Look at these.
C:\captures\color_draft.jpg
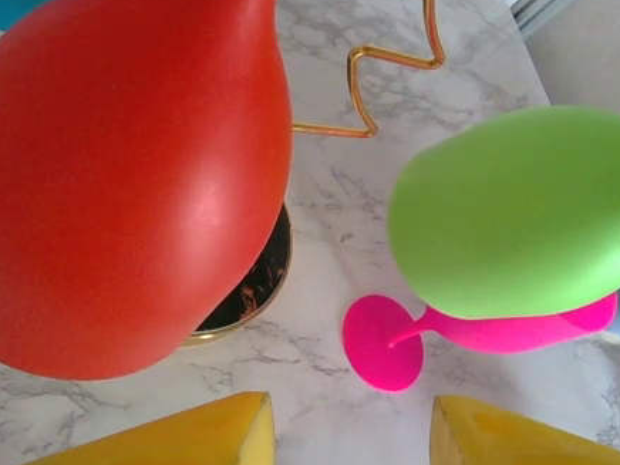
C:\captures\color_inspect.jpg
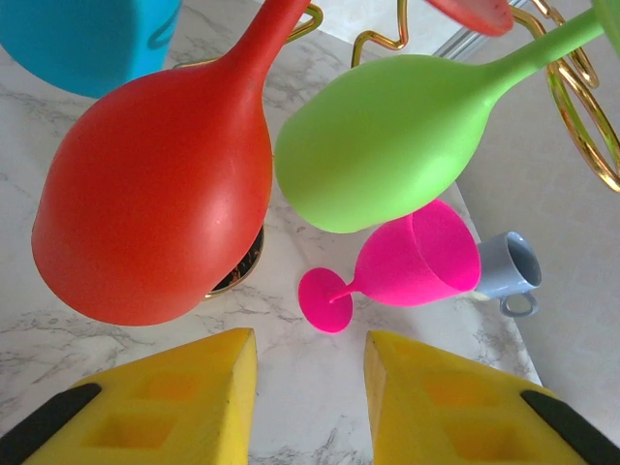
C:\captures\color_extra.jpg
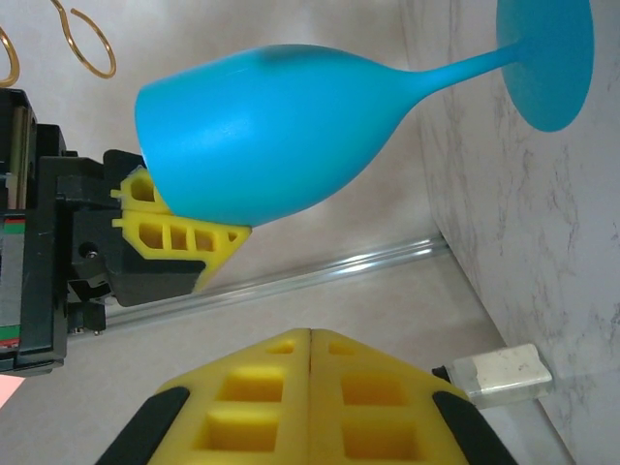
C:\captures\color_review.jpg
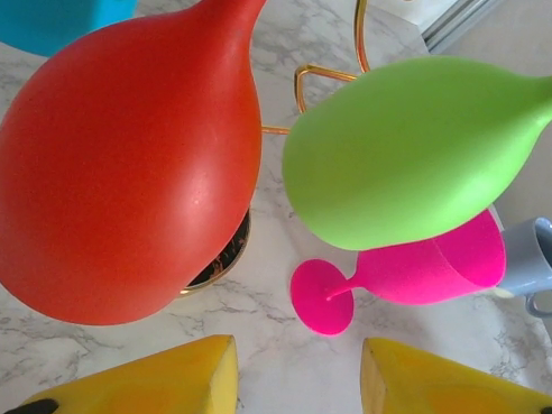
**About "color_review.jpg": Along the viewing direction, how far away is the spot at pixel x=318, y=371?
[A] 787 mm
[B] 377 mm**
B

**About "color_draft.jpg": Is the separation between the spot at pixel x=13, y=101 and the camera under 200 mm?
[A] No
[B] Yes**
B

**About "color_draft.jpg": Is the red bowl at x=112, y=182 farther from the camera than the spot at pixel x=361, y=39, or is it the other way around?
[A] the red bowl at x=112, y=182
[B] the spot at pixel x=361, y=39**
B

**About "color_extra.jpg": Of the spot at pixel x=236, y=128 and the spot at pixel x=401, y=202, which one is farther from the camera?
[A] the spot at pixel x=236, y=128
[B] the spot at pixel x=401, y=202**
B

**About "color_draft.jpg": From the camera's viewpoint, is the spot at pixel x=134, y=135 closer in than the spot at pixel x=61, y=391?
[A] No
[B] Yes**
B

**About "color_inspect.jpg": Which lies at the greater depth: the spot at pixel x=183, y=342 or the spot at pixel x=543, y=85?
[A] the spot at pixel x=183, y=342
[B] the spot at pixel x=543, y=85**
B

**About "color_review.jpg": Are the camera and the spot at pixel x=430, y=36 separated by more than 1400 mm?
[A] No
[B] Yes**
A

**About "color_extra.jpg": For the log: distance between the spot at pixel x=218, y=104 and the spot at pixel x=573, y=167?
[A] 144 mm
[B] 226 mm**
B

